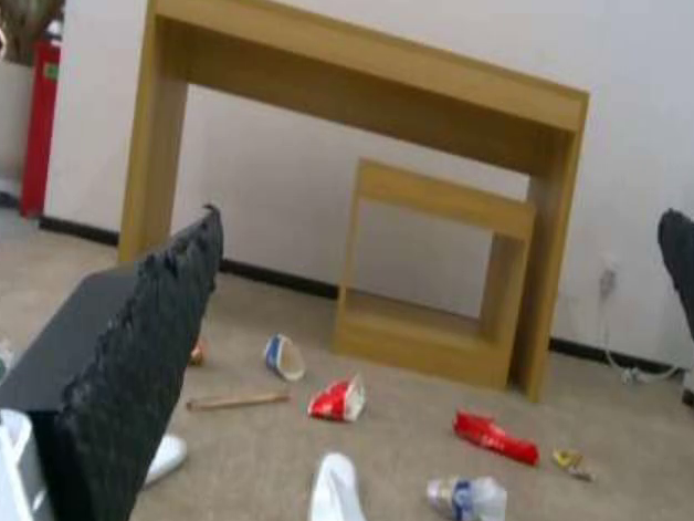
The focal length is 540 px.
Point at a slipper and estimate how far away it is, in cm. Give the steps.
Position in the image: (337, 506)
Opposite edges: (307, 515), (359, 501)
Span in pixels = √((359 − 307)² + (515 − 501)²) = 54 px
True span ≈ 9.4 cm
Distance = focal length × true span / span in pixels = 540 × 9.4 / 54 = 94.0 cm
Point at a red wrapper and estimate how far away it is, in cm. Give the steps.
Position in the image: (493, 439)
Opposite edges: (454, 421), (539, 453)
Span in pixels = √((539 − 454)² + (453 − 421)²) = 91 px
True span ≈ 21.2 cm
Distance = focal length × true span / span in pixels = 540 × 21.2 / 91 = 125.8 cm
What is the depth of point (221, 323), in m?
1.682
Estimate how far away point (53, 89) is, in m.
2.220
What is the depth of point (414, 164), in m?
2.270
